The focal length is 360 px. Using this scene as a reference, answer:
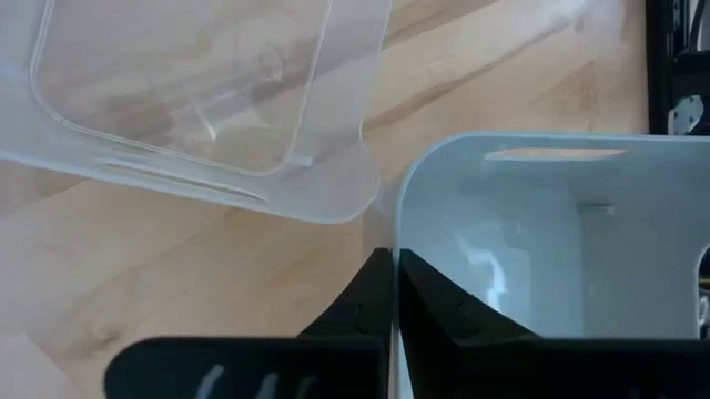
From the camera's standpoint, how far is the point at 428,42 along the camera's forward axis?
263mm

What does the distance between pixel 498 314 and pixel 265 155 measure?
166 mm

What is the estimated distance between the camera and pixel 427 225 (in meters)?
0.17

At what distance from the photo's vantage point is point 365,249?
25.4 centimetres

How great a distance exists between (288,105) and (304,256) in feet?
0.30

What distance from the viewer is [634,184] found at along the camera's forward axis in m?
0.17

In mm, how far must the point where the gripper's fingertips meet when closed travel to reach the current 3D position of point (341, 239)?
134

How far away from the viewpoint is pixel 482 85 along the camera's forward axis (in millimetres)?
301

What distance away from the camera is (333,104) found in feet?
0.74

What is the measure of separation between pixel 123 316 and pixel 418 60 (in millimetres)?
240

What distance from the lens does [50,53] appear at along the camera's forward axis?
0.15 metres

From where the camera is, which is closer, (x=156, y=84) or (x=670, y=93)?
(x=156, y=84)

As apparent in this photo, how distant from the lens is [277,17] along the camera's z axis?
0.20 meters

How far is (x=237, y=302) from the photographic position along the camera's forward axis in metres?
0.21

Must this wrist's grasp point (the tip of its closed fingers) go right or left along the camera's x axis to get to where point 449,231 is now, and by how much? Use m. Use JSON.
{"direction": "right", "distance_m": 0.036}

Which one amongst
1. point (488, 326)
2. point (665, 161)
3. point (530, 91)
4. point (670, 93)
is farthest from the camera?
point (670, 93)

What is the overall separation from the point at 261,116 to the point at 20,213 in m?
0.12

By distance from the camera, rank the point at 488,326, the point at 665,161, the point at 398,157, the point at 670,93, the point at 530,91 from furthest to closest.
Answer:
the point at 670,93, the point at 530,91, the point at 398,157, the point at 665,161, the point at 488,326

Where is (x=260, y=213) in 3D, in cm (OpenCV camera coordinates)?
(-5.5, 0.7, 20.8)

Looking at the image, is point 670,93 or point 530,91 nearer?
point 530,91

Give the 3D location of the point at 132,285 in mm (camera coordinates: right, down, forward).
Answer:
(-110, 41, 177)

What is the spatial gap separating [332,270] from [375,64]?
14.0 centimetres

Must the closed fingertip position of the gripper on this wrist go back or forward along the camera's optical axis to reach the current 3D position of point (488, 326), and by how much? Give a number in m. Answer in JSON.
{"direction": "back", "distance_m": 0.047}

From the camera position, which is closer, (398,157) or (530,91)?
(398,157)

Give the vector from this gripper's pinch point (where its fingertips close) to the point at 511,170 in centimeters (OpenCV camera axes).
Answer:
(6.3, -3.3, 5.9)

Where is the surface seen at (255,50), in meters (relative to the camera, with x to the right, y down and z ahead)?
(-0.054, -0.082, 0.196)
